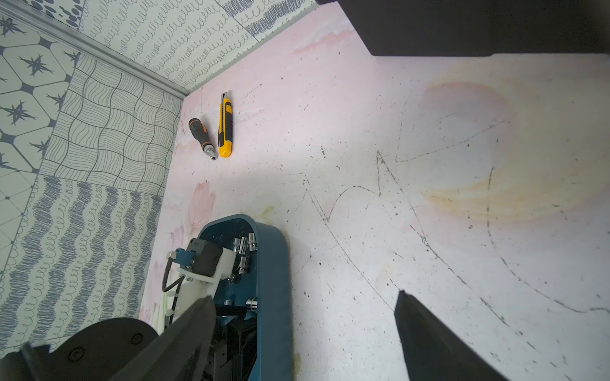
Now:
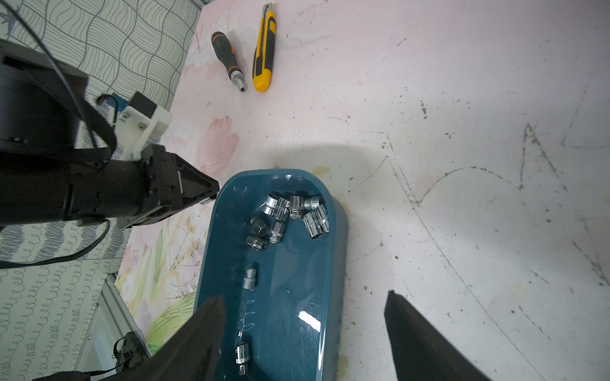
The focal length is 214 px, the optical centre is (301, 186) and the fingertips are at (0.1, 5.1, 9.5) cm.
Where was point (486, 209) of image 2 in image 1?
[364, 214]
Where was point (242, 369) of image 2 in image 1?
out of view
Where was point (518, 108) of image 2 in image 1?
[371, 141]
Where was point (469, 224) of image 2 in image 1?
[356, 227]
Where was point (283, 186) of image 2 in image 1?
[245, 227]
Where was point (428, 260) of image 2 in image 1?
[338, 260]
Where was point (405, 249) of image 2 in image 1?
[324, 256]
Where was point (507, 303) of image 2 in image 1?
[384, 279]
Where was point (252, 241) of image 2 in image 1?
[227, 276]
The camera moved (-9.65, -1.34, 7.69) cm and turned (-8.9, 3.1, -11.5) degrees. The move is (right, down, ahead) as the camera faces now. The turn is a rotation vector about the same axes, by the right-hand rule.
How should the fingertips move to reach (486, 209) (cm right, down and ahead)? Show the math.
Same point in image 1: (364, 214)
Lens distortion: small
With the camera's turn undone = (364, 214) rotated by (8.9, -3.1, 11.5) degrees = (348, 191)
Shift in x = 348 - 486 = -138 px
Pixels from centre = 348 - 301 = 47 px
Depth = (focal length * move right - pixels from centre * move ahead) / shift = (214 * (-9.65) - 47 * 7.69) / (-138) = (-2065.1 - 361.43) / (-138) = -2426.53 / (-138) = 17.6 cm
Right of the camera = (x - centre x) * depth / focal length = (486 - 301) * 17.6 / 214 = 15.2 cm
Down from the camera = (y - centre y) * depth / focal length = (209 - 186) * 17.6 / 214 = 1.9 cm
From the fingertips = (right, down, depth) - fingertips = (15.2, 1.9, 17.6) - (0.1, 5.1, 9.5) = (15.1, -3.2, 8.1) cm
Is that point where the fingertips would close? no
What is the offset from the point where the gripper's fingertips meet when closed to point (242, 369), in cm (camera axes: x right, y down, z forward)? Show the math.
Same point in image 1: out of view, so can't triangulate
Estimated depth ≈ 26.0 cm
Right of the camera ≈ -7.2 cm
Down from the camera ≈ 20.8 cm
From the fingertips = (right, down, depth) - fingertips = (-7.2, 20.8, 26.0) - (0.1, 5.1, 9.5) = (-7.3, 15.7, 16.5) cm
Is that point where the fingertips would close? no
